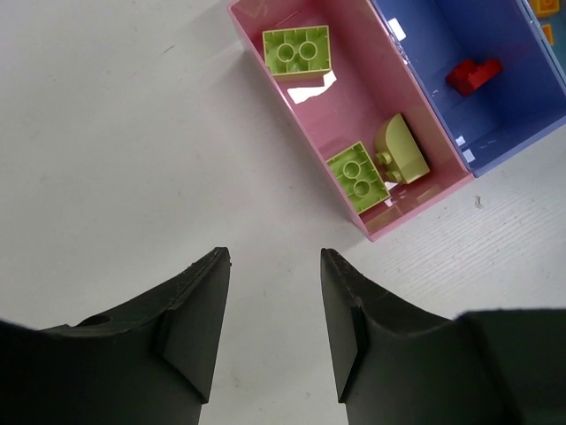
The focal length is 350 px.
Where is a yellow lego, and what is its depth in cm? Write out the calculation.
Pixel: (400, 155)
Endpoints: (383, 127), (411, 182)
Span in the image = √((411 − 383)² + (182 − 127)²) = 62 px
Real span ≈ 4.5 cm
Depth = focal length × real span / span in the image = 350 × 4.5 / 62 = 25.4 cm
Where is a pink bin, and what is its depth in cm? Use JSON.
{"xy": [339, 110], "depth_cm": 27.3}
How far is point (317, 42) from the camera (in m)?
0.251
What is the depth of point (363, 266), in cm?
29.2
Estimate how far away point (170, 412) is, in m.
0.080
